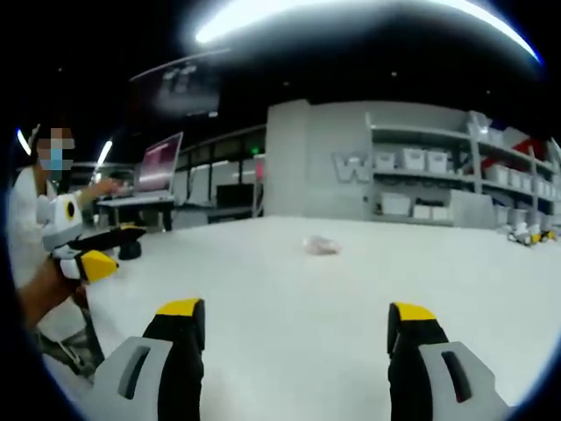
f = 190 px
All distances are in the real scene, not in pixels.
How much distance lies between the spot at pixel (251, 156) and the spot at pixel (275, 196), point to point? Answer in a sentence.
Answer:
The real-world distance between the spot at pixel (251, 156) and the spot at pixel (275, 196) is approximately 106.9 centimetres.
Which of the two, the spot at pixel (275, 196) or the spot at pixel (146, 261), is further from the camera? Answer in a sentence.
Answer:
As for the spot at pixel (275, 196) and the spot at pixel (146, 261), the farther away is the spot at pixel (275, 196).
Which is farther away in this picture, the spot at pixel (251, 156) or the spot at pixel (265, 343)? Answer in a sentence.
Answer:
Of the spot at pixel (251, 156) and the spot at pixel (265, 343), the more remote from the camera is the spot at pixel (251, 156).
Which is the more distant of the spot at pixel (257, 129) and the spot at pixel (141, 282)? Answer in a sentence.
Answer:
Between the spot at pixel (257, 129) and the spot at pixel (141, 282), the object deeper in the scene is the spot at pixel (257, 129).
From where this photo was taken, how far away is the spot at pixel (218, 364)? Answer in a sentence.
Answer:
The distance between the camera and the spot at pixel (218, 364) comes out to 8.1 centimetres.
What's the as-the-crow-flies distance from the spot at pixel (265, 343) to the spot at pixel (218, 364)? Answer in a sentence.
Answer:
As the crow flies, the spot at pixel (265, 343) to the spot at pixel (218, 364) is 3.8 centimetres.
